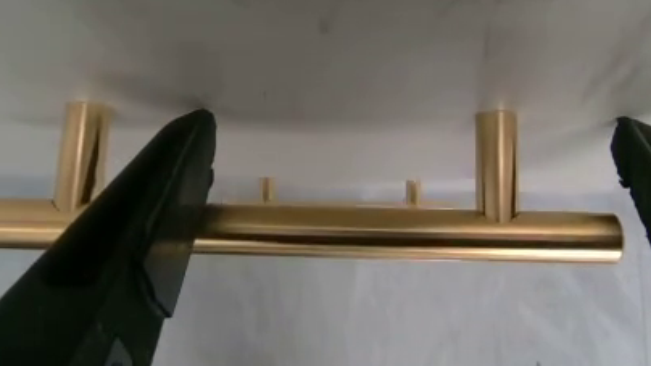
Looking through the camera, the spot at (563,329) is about 20.6 inches away.
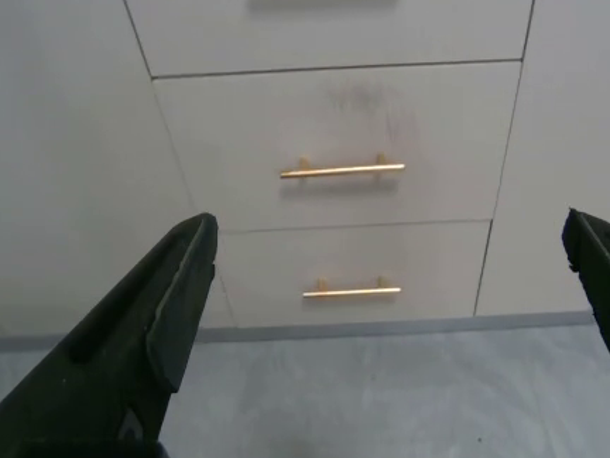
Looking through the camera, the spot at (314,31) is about 18.5 inches away.
